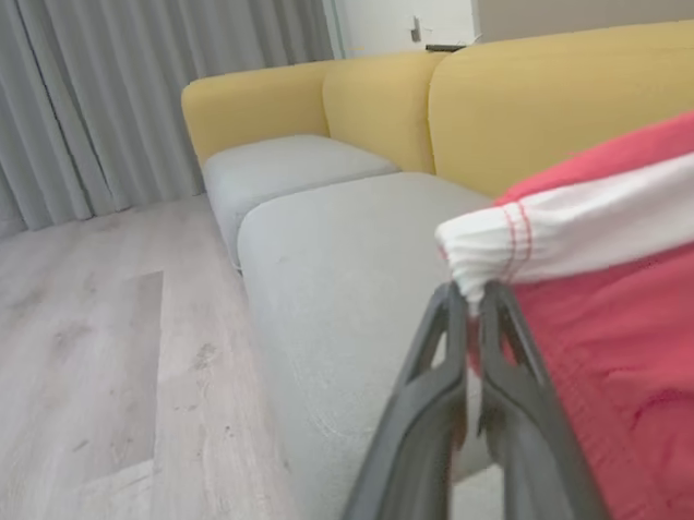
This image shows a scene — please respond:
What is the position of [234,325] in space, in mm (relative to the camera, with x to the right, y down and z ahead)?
(-315, 190, 1653)

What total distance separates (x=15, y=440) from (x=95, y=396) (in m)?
0.178

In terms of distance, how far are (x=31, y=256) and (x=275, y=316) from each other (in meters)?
2.366

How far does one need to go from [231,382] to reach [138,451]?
249 millimetres

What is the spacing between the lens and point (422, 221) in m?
1.065

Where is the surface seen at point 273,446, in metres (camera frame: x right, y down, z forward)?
(-0.137, 0.363, 1.092)

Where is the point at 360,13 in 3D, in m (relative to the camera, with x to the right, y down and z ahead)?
(0.073, -1.276, 2.787)

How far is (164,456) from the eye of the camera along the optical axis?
1156mm

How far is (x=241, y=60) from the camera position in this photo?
3373 millimetres

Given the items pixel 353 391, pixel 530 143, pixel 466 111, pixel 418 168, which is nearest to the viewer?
pixel 353 391

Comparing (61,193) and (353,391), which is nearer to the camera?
(353,391)

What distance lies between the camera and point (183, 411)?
50.72 inches

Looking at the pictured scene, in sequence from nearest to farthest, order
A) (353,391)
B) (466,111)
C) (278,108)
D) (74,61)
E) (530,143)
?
(353,391) → (530,143) → (466,111) → (278,108) → (74,61)

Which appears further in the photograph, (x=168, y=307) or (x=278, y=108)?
(x=278, y=108)

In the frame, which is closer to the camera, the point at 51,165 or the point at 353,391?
the point at 353,391

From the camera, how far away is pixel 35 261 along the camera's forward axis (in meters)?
2.737

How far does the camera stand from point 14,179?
10.660ft

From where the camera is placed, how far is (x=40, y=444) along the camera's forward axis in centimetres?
129.7

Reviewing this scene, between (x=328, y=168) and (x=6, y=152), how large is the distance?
2.232 metres

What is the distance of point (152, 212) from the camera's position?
3280mm

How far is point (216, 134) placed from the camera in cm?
267.5

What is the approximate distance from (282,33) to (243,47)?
0.245 m

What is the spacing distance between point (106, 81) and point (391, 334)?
3.096m
